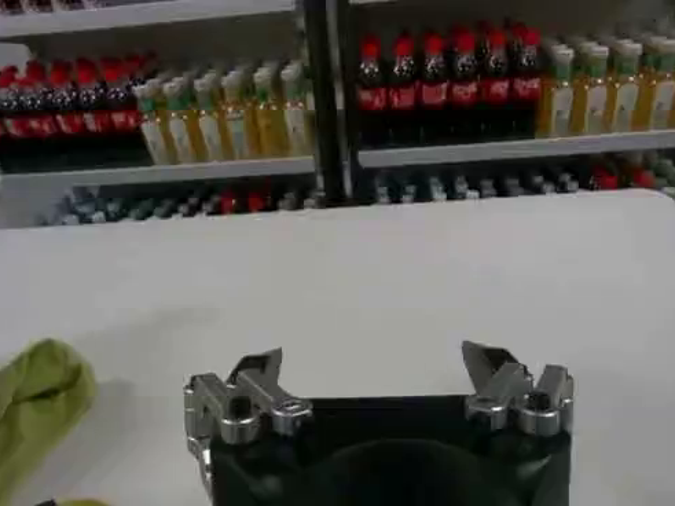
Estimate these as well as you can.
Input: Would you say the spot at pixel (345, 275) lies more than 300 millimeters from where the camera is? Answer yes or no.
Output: yes
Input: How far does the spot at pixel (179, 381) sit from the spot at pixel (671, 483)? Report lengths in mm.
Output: 343
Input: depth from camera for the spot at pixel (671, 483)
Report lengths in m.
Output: 0.25
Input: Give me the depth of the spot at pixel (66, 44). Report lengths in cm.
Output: 139
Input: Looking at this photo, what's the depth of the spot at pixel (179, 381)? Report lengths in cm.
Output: 37
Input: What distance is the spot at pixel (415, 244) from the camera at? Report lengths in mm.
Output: 536
